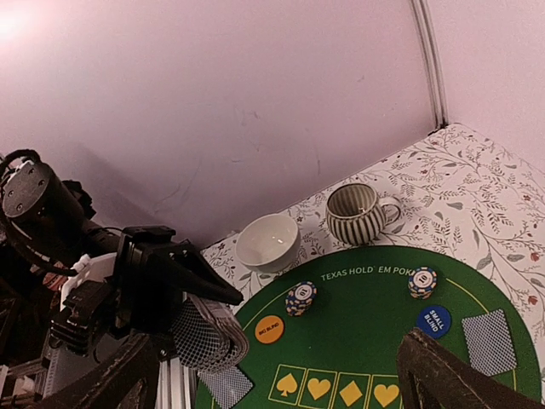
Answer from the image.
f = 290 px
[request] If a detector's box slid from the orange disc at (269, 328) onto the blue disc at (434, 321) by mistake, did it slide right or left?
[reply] right
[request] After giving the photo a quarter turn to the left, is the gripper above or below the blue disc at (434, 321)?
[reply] below
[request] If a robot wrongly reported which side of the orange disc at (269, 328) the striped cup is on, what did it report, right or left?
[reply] left
